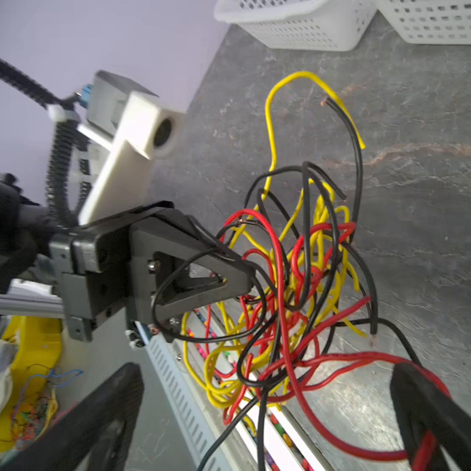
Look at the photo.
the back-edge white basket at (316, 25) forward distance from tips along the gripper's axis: 33.3 cm
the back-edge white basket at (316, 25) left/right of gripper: Right
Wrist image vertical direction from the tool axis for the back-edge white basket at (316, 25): Up
